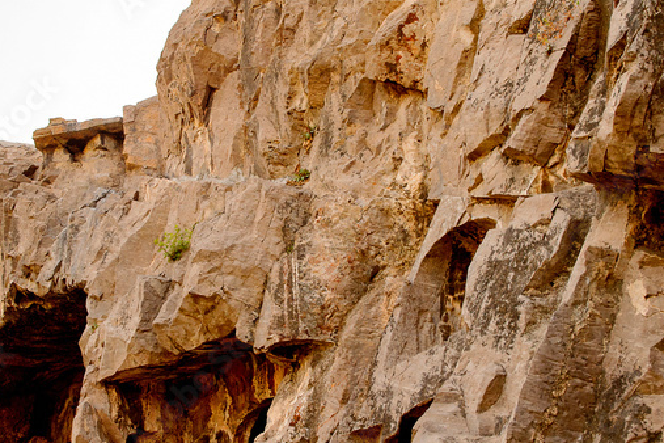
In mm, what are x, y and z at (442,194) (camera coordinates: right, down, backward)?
(982, -242, -9960)

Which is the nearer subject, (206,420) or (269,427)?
(269,427)

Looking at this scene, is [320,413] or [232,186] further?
[232,186]

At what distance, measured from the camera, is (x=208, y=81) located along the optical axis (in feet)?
48.3

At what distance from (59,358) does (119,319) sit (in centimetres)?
624

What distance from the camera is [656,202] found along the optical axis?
706cm

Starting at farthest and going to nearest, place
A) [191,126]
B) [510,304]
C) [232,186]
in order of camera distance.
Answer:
[191,126] > [232,186] > [510,304]

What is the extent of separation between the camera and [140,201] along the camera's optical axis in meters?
14.6

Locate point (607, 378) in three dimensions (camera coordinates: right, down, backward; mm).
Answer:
(1693, 965, -6935)

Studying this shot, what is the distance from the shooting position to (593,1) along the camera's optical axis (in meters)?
7.87

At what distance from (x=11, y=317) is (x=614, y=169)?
12253 mm

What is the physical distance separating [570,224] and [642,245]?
63 cm

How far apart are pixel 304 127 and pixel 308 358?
3.10 m

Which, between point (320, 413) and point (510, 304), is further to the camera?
point (320, 413)

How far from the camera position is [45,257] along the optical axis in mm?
16232

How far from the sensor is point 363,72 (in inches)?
456

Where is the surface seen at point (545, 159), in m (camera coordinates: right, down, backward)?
(1.54, -0.45, -8.10)

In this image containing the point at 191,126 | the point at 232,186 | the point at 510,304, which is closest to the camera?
the point at 510,304

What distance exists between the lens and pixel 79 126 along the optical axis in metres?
17.9

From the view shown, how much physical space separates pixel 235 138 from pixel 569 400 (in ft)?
25.5

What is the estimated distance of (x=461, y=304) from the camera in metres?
9.08

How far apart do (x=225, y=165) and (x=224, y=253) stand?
2.46 m

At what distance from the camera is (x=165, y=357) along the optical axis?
12672mm
